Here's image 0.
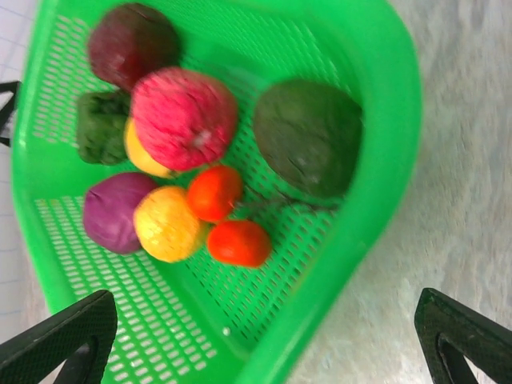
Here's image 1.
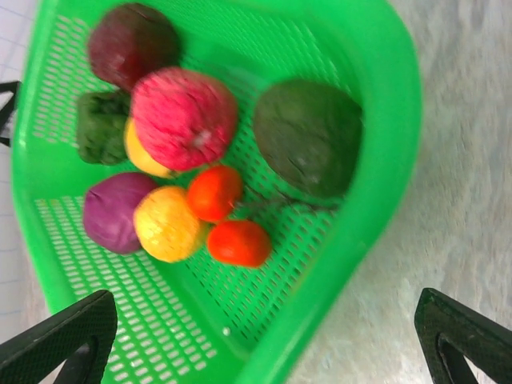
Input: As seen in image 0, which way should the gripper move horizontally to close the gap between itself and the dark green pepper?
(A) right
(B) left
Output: B
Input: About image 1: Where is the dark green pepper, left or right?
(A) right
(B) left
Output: B
